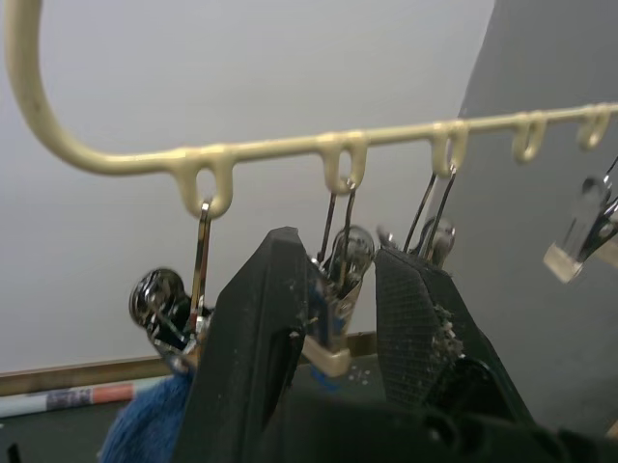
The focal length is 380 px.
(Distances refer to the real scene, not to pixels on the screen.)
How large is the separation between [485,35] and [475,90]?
10.8cm

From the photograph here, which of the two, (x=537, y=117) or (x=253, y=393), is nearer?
(x=253, y=393)

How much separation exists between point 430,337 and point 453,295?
0.01 metres

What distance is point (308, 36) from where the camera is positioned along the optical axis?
0.66 m

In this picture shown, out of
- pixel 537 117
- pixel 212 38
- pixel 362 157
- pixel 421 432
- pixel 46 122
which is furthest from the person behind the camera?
pixel 212 38

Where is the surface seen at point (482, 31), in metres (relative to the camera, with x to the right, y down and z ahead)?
(0.351, -0.403, 0.763)

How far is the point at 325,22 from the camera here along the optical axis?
0.66 meters

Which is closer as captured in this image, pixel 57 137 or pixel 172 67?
pixel 57 137

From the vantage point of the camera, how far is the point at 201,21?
0.59m

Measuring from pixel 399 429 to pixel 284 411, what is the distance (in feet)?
0.06

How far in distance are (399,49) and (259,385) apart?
0.78m

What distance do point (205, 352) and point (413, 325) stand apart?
1.59 inches

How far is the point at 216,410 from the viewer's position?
0.196 feet

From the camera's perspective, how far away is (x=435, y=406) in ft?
0.22

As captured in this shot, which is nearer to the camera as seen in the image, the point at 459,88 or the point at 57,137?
the point at 57,137

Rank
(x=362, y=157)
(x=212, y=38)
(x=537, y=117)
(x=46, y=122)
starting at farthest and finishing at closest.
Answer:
(x=212, y=38) → (x=537, y=117) → (x=362, y=157) → (x=46, y=122)

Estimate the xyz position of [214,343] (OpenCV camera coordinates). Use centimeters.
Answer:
(-1.6, 2.0, 6.6)

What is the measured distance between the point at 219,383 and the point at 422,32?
810 millimetres

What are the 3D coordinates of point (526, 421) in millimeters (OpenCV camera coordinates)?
(35, 31, 61)

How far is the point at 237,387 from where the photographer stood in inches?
2.45

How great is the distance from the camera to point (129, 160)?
0.11 metres

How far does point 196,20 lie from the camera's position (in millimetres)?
593

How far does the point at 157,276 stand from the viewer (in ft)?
0.67
